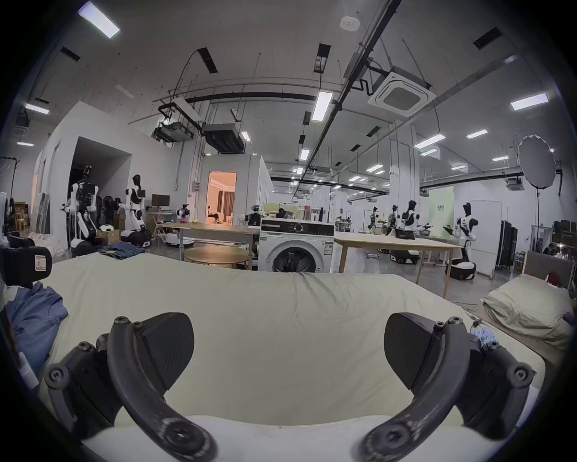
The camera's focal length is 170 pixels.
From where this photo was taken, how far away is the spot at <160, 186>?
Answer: That's 4.52 m.
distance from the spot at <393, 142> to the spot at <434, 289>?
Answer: About 6.15 m, straight-line.
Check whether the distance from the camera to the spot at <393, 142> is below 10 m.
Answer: yes
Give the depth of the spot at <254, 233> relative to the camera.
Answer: About 1.33 m from the camera.
